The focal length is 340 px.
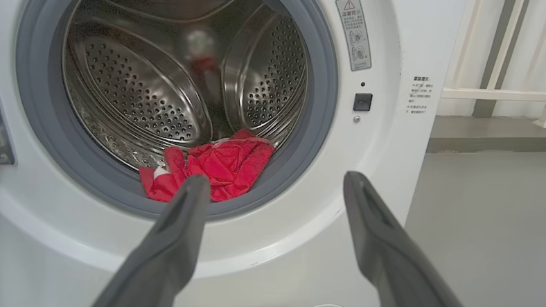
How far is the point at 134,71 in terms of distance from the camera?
71.2 centimetres

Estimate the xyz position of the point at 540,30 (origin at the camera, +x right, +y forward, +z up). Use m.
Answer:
(1.298, 1.544, 0.600)

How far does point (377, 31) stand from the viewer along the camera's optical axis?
0.375m

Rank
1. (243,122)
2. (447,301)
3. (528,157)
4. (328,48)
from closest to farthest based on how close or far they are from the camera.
(447,301)
(328,48)
(243,122)
(528,157)

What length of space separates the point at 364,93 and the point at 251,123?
0.413 m

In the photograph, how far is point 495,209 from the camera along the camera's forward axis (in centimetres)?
108.1

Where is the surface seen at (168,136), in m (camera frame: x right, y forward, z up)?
(-0.238, 0.780, 0.037)

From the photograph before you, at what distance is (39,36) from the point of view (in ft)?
1.072

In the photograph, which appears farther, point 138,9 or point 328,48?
point 138,9

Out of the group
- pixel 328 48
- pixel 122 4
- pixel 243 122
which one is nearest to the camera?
pixel 328 48

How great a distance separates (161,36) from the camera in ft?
2.256

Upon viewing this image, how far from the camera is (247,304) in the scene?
20.16 inches

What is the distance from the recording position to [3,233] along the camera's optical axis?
1.293 ft

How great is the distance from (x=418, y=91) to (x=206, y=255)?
0.354 m

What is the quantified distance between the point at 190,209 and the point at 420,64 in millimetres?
367

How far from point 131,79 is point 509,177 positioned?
137.4cm

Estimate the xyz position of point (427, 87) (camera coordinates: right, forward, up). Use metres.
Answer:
(0.186, 0.397, 0.079)

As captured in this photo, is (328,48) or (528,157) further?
(528,157)

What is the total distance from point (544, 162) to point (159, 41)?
1640 mm

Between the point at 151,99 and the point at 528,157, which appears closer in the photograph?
the point at 151,99

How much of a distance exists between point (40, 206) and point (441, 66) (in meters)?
0.504

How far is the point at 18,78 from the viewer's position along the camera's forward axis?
1.116 ft

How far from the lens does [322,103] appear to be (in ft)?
1.319
